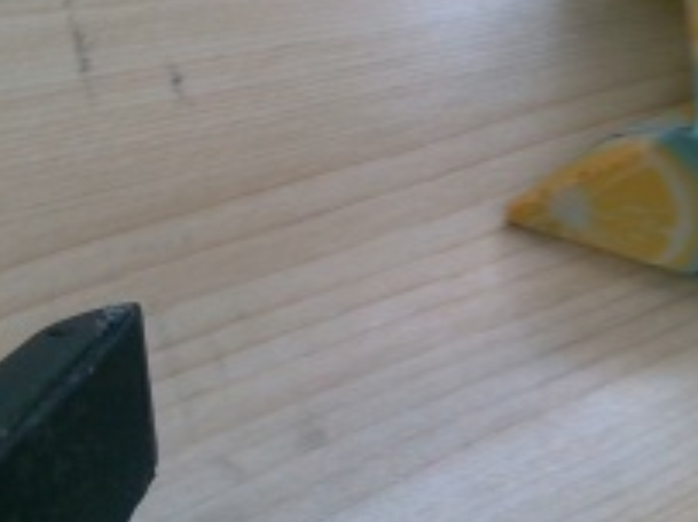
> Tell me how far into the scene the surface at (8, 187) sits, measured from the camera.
171 millimeters
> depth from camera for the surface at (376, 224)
172 millimeters
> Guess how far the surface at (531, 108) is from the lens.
198 millimeters
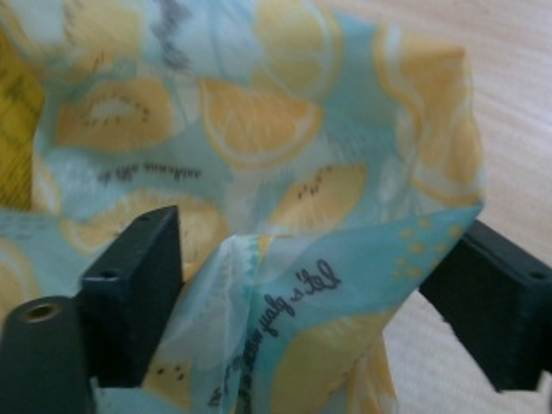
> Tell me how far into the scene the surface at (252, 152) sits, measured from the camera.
157 millimeters
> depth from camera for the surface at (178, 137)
155 millimeters
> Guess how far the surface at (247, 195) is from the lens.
160 millimeters
